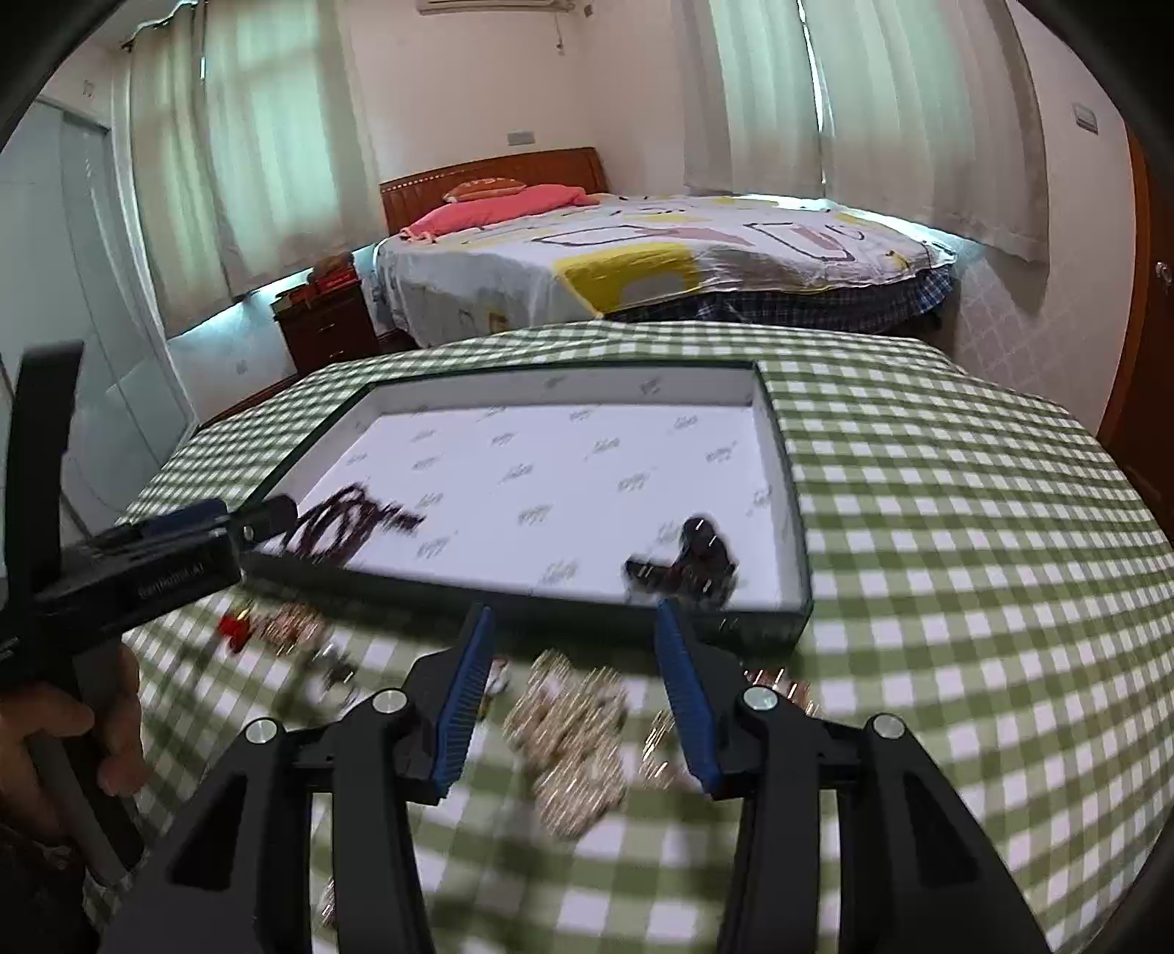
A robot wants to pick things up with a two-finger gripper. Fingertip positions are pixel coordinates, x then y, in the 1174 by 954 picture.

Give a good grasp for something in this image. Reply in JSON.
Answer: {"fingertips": [[221, 636], [259, 626]]}

